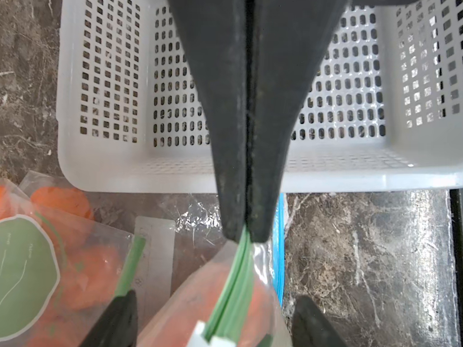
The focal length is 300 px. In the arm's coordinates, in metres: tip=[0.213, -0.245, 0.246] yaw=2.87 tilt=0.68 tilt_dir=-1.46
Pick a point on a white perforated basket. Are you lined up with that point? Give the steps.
White perforated basket: pixel (407, 119)
Where the gripper would land if it went straight down: (212, 309)
Error right in the image ≈ 0.122 m
Error up in the image ≈ 0.093 m
Image right, in the arm's axes = (cos(yaw), sin(yaw)) = (cos(2.87), sin(2.87)) = (-0.963, 0.268)
Image up, in the arm's axes = (-sin(yaw), cos(yaw)) = (-0.268, -0.963)
Move = error right · image right + error up · image up = 0.122 · (-0.963, 0.268) + 0.093 · (-0.268, -0.963) = (-0.142, -0.057) m
New position = tip + move = (0.213, -0.245) + (-0.142, -0.057) = (0.071, -0.302) m
Length of the move = √((-0.142)² + (-0.057)²) = 0.153 m
Lined up (within 0.02 m)? 0.153 ≥ 0.02, so no
